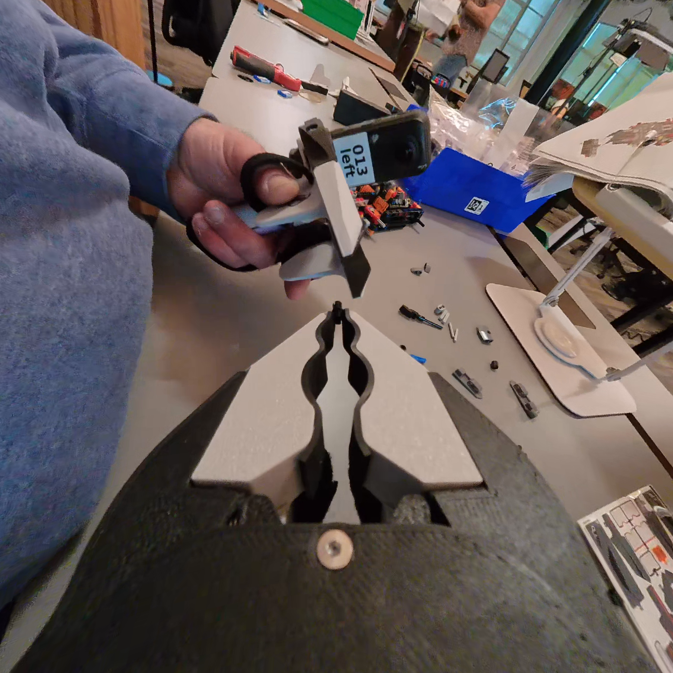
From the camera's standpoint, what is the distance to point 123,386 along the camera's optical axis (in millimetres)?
162

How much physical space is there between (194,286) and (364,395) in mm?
232

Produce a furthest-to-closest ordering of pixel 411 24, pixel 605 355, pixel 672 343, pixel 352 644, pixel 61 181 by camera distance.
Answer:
pixel 411 24, pixel 605 355, pixel 672 343, pixel 61 181, pixel 352 644

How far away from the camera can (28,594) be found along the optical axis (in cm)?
13.1

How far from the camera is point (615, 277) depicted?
11.615 ft

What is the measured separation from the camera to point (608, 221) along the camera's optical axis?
357 mm

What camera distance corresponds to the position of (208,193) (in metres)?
0.23

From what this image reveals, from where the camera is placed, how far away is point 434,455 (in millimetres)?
69

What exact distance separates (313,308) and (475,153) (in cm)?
50.7

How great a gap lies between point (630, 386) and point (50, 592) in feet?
2.15

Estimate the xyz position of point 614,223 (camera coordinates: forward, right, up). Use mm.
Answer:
(349, 324, 131)

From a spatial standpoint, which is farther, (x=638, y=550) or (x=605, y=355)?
(x=605, y=355)

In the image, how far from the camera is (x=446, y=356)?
33.7 cm

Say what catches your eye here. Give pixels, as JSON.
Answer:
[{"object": "small black peg", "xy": [337, 309]}]

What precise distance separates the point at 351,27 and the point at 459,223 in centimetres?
156.2

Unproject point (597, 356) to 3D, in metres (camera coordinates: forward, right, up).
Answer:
(0.456, 0.401, -0.032)

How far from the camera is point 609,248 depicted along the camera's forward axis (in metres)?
3.52
